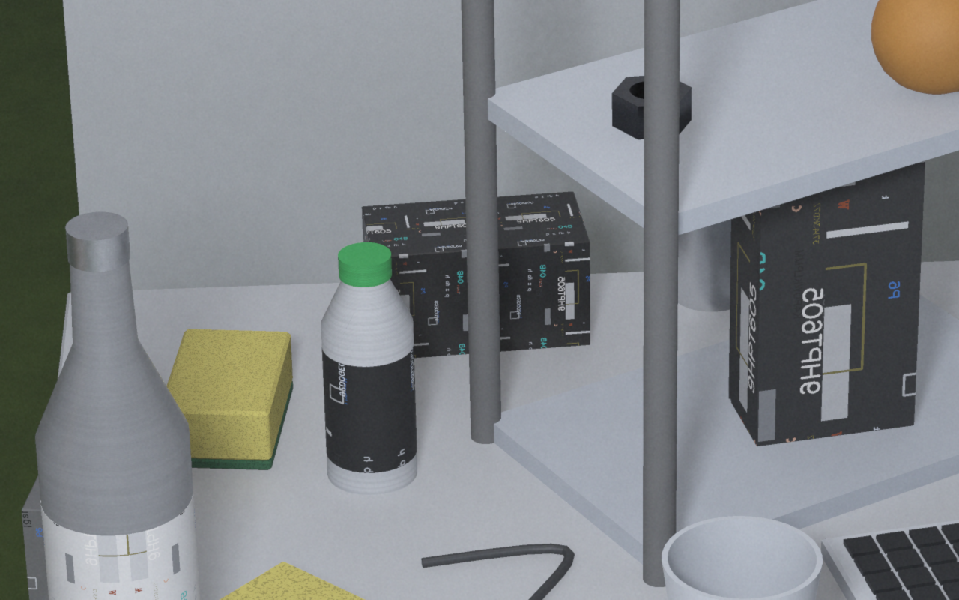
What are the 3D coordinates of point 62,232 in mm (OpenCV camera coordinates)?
(-454, -74, 4087)

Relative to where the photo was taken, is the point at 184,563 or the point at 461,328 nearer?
the point at 184,563

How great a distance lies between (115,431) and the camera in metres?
1.823

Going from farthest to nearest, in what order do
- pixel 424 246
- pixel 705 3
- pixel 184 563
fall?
pixel 705 3
pixel 424 246
pixel 184 563

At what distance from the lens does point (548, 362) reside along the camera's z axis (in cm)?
229.3

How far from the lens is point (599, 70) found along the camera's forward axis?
2.133m

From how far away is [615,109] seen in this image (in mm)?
2061

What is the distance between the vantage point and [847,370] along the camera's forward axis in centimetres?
216.3

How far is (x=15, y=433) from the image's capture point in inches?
145.89

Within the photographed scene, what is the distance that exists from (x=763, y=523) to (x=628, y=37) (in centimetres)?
70.1

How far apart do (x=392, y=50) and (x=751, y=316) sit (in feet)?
1.704

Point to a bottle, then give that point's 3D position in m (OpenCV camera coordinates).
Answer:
(113, 444), at (-0.178, 0.070, 1.823)

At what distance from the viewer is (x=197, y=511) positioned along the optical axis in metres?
2.147

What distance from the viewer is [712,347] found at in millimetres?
2279

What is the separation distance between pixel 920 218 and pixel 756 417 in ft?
0.492

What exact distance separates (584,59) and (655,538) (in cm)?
61.8

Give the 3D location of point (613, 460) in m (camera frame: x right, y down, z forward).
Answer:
(0.077, 0.093, 2.163)
